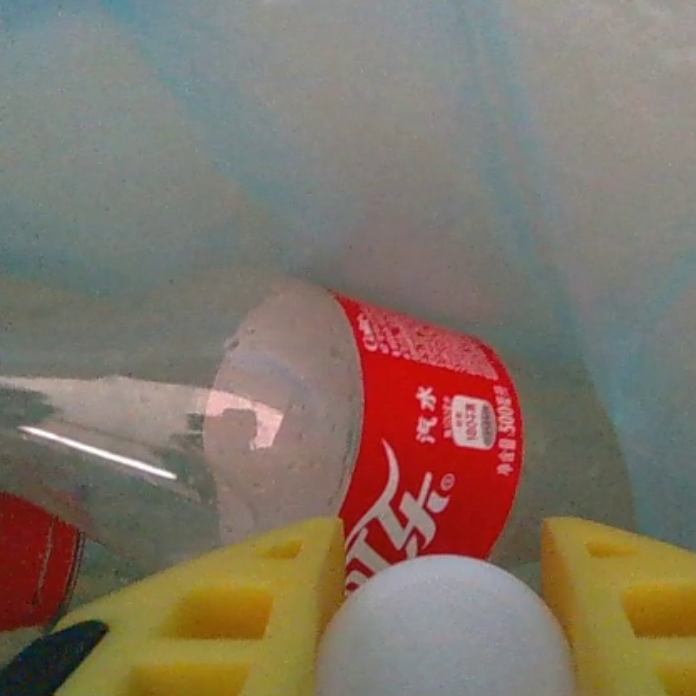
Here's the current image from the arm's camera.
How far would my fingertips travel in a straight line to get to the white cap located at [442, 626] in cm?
My estimate: 2.5 centimetres.
